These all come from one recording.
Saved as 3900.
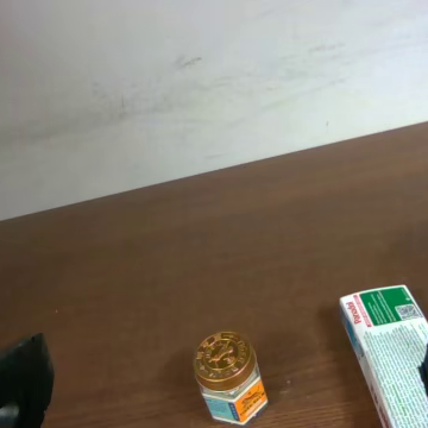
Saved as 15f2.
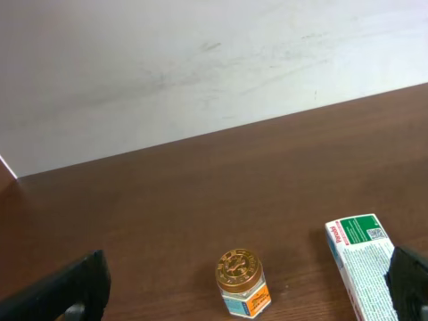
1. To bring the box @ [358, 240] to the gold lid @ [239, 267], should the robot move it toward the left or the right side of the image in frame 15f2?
Left
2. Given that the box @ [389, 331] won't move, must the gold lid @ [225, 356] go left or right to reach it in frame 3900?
Right
